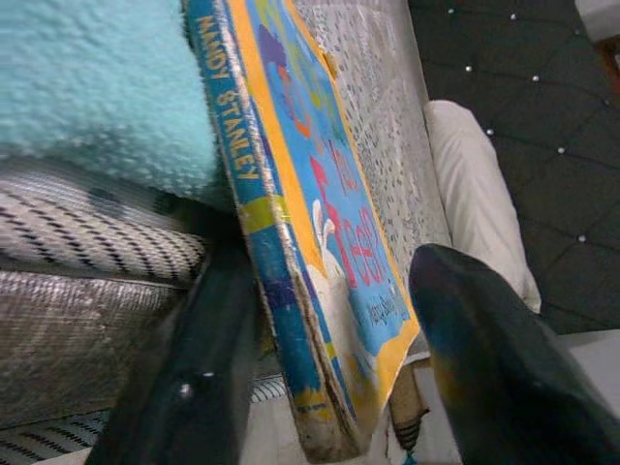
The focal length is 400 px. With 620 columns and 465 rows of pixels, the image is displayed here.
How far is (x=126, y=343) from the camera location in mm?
77

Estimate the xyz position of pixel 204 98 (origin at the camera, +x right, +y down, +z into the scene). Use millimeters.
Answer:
(-24, -29, 84)

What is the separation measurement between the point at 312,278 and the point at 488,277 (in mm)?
35

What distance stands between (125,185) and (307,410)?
5.8cm

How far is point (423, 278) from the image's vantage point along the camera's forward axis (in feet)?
0.303

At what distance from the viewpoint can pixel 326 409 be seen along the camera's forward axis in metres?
0.076

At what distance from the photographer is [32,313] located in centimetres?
6.3

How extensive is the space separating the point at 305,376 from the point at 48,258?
49 millimetres

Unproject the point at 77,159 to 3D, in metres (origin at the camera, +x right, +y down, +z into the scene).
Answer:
(-0.041, -0.012, 0.067)

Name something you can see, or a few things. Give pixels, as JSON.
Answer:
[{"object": "book", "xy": [321, 222]}]

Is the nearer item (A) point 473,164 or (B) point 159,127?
(B) point 159,127

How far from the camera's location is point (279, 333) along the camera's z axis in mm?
76

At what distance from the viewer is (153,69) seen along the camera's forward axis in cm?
6.7

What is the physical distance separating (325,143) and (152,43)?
82 millimetres

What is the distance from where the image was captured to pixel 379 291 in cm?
14.7

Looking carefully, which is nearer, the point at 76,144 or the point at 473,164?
the point at 76,144

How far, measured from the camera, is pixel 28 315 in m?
0.063
